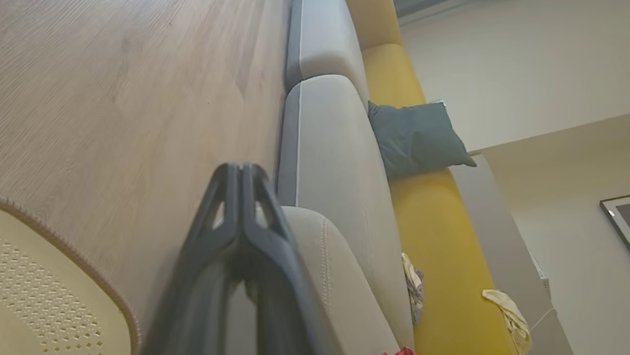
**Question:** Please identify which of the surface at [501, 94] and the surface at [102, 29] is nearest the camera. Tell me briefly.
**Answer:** Pretty sure it's the surface at [102, 29].

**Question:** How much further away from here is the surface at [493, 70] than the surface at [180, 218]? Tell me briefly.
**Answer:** The surface at [493, 70] is farther by 6.8ft.

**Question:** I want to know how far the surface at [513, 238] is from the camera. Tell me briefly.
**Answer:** Maybe 6.8ft.

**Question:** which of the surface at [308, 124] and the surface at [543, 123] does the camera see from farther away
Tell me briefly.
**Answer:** The surface at [543, 123], it's more distant.

